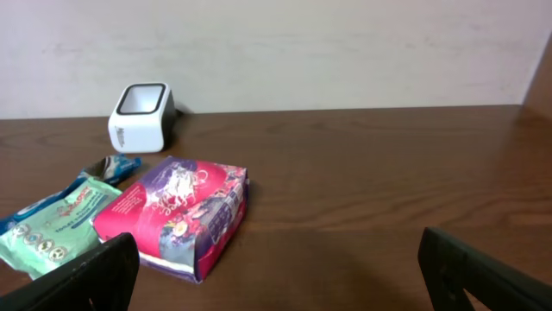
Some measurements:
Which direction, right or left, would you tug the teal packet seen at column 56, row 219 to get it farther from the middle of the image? left
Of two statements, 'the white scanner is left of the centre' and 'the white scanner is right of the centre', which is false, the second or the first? the second
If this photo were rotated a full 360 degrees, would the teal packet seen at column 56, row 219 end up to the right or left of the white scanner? left
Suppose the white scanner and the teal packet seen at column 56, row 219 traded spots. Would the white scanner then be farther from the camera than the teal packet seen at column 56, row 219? no
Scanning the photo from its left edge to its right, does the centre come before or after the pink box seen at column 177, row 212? after
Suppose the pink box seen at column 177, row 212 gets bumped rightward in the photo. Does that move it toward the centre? yes
